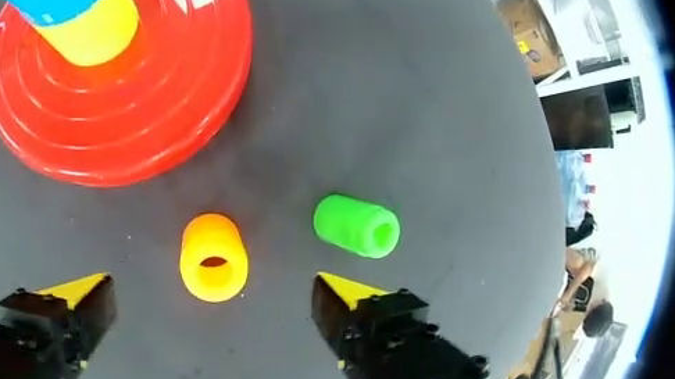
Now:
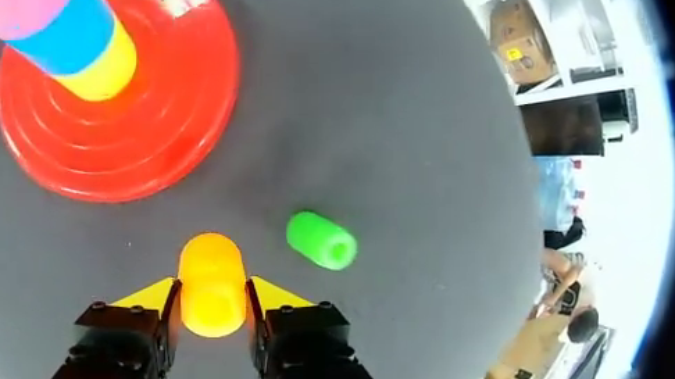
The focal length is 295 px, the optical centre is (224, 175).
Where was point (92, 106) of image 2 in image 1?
[85, 71]
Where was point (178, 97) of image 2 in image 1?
[185, 62]
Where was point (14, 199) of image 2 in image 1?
[3, 185]
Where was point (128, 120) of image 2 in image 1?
[127, 87]
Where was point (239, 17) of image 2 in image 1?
out of view
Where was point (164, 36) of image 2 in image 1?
[169, 0]
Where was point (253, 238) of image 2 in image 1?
[272, 227]
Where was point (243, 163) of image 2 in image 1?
[260, 140]
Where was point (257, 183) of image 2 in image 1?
[276, 164]
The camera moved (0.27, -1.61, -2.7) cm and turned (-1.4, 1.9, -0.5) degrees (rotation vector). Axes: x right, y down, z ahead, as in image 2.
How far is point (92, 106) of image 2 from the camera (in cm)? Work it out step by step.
Match in image 1: (85, 71)
Lens distortion: too large to triangulate
Estimated depth ≈ 16.2 cm
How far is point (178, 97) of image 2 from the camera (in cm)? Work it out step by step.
Match in image 1: (185, 62)
Lens distortion: too large to triangulate
Estimated depth ≈ 16.8 cm
